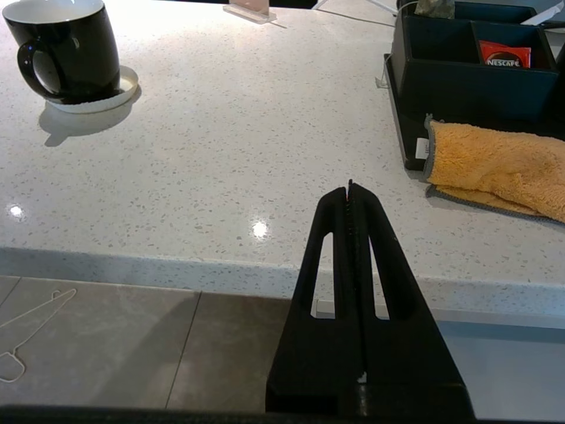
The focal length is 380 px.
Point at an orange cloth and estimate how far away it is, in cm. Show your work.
Position in the image: (515, 171)
Endpoints: (504, 209), (523, 132)
Span in pixels = √((523 - 504)² + (209 - 132)²) = 79 px
Real span ≈ 6.8 cm
Distance = focal length · real span / span in pixels = 380 · 6.8 / 79 = 32.7 cm
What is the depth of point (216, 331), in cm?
111.8
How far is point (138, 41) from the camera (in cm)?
53.6
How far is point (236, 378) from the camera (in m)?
1.032
